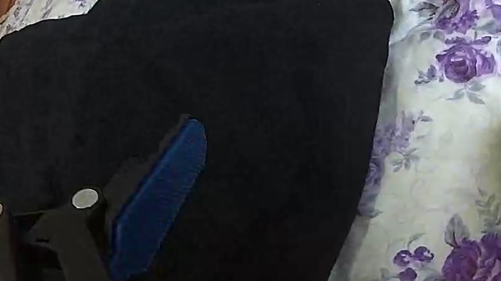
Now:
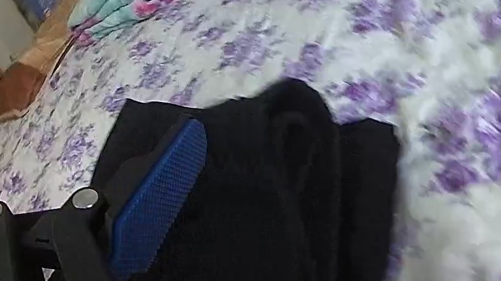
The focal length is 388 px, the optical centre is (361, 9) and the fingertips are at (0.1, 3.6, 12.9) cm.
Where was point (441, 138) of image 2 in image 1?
[445, 10]
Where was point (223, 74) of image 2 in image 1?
out of view
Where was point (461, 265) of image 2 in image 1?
[465, 184]
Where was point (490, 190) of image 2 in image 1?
out of view
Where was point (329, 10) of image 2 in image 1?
out of view
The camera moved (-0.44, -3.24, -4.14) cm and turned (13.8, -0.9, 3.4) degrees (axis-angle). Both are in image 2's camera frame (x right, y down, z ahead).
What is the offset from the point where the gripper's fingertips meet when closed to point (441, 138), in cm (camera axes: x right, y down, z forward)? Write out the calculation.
In image 1: (445, 10)
Lens distortion: too large to triangulate
Depth by eye ≈ 18.8 cm
Right of the camera ≈ 4.1 cm
Down from the camera ≈ 6.6 cm
From the fingertips = (right, down, depth) - fingertips = (4.1, 6.6, 18.8) - (0.1, 3.6, 12.9) = (4.0, 3.0, 5.9) cm
Between the fingers? no
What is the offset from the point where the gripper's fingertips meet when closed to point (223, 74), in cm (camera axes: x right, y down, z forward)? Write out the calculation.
In image 1: out of view, so can't triangulate
Depth by eye ≈ 35.4 cm
Right of the camera ≈ -13.3 cm
Down from the camera ≈ 6.2 cm
From the fingertips = (right, down, depth) - fingertips = (-13.3, 6.2, 35.4) - (0.1, 3.6, 12.9) = (-13.4, 2.6, 22.5) cm
Between the fingers? no
